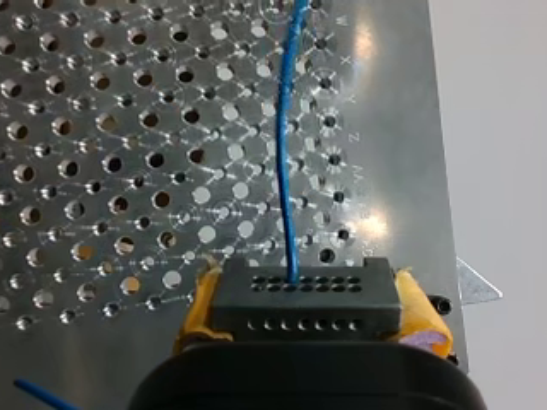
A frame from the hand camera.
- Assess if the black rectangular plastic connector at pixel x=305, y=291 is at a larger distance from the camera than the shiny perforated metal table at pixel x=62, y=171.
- no
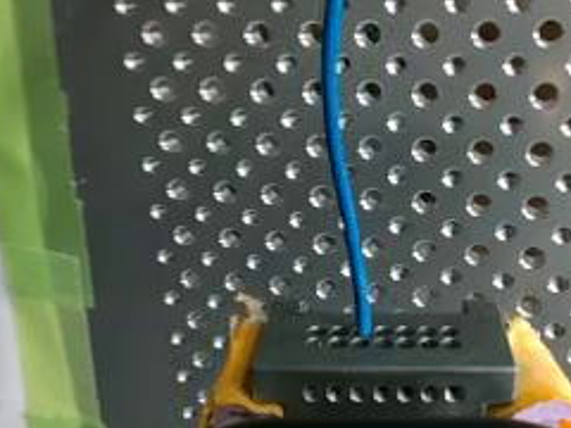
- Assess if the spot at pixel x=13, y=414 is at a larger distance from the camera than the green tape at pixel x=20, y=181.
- yes
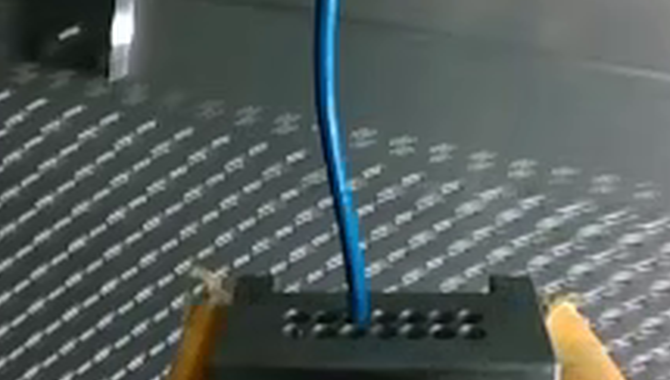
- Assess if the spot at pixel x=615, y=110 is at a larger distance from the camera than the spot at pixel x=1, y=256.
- no
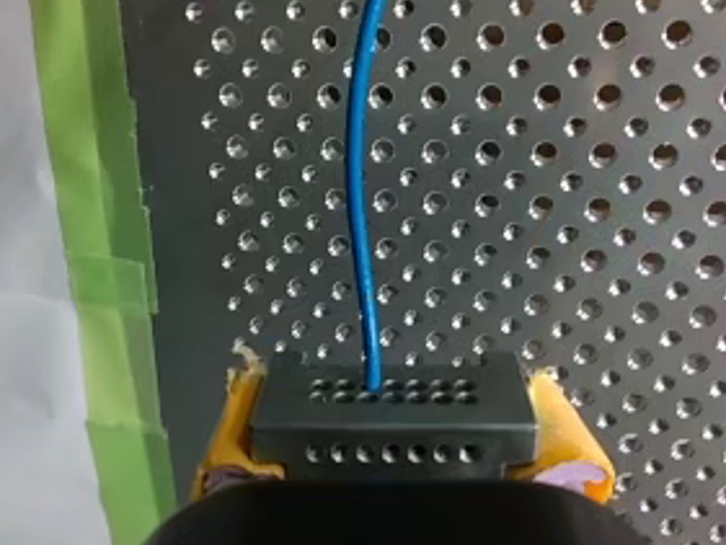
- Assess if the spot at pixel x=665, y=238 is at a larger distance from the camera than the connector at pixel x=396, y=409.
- yes
